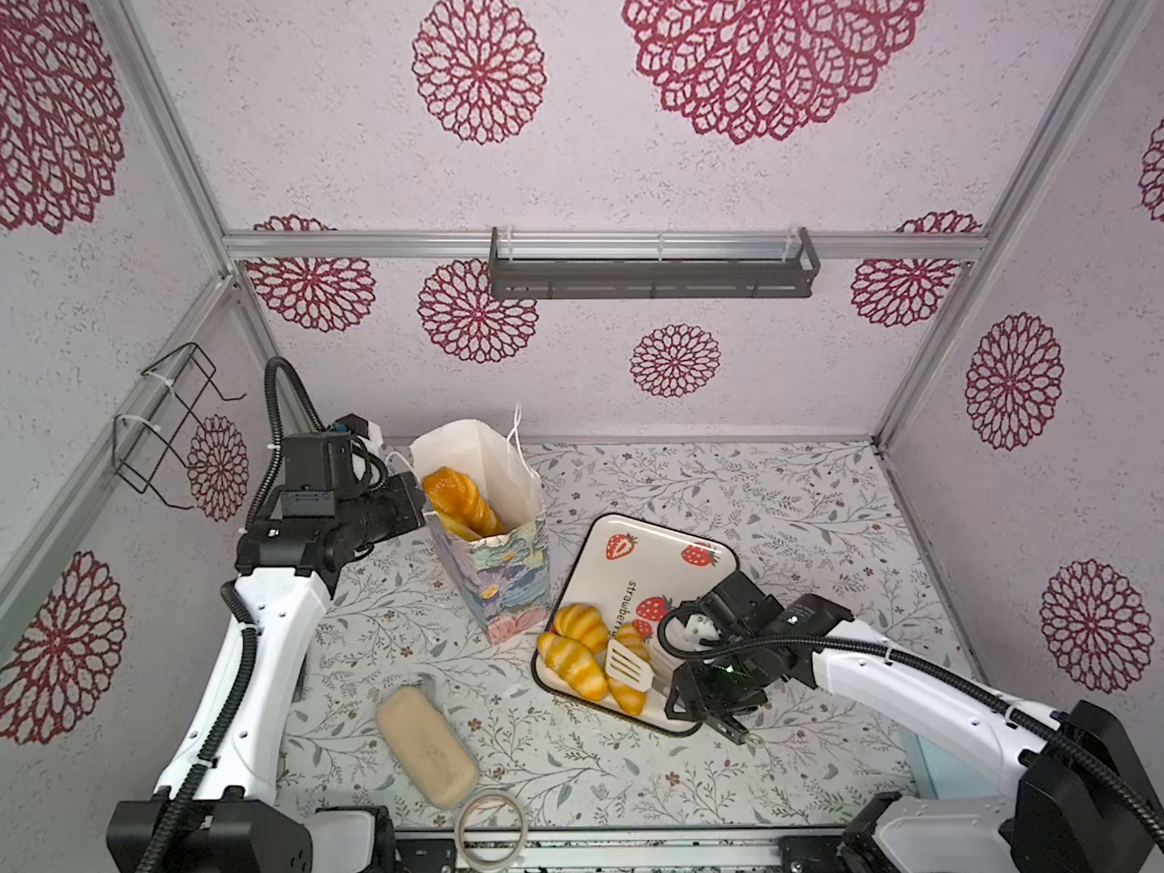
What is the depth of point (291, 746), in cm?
86.0
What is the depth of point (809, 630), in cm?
58.7
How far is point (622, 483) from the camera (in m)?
1.178
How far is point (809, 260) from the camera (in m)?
0.900
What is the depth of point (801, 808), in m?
0.809
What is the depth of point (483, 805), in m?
0.808
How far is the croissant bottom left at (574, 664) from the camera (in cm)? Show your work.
Physical size ≈ 13.0 cm
Endpoints: (542, 632), (605, 695)
Size in pixels = sqrt((605 - 542)^2 + (695 - 632)^2) = 89 px
Focal length ≈ 610 px
Depth = focal length * physical size / size in pixels = 610 * 13.0 / 89 = 89.1 cm
